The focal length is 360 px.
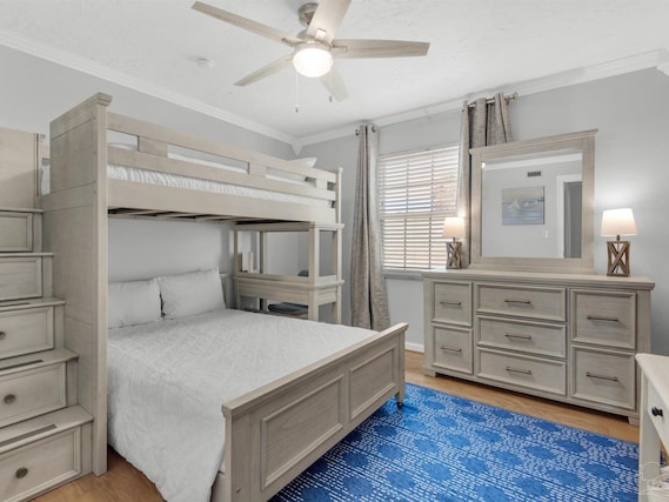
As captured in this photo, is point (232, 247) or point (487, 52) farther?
point (232, 247)

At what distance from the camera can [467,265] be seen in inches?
132

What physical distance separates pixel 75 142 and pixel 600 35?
10.7 feet

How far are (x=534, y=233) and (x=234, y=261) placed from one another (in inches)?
114

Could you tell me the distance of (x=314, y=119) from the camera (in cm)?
397

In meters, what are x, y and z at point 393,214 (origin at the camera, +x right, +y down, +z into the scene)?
(0.66, -0.41, 4.02)

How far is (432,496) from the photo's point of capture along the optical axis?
1643 millimetres

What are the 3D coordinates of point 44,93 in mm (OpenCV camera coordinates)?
(-2104, -1140, 2519)

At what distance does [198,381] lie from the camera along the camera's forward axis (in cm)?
162

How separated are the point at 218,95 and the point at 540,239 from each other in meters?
3.13

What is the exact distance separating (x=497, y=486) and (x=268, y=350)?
4.41 feet

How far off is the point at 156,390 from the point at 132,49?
7.70 feet

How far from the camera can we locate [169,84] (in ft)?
10.0

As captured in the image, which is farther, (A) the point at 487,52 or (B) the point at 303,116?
(B) the point at 303,116

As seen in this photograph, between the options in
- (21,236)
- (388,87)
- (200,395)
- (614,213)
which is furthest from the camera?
(388,87)

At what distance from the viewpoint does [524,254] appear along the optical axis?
10.0 feet

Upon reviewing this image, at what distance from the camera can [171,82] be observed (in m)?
3.03

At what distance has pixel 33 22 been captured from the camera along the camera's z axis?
7.22 feet

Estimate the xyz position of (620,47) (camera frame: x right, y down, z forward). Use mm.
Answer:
(2018, -1438, 2567)

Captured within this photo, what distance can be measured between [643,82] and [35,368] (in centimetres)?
431

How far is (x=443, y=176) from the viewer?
368cm

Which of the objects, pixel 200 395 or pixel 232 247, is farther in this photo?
pixel 232 247

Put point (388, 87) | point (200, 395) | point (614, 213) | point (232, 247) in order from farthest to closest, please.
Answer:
point (232, 247) > point (388, 87) > point (614, 213) > point (200, 395)
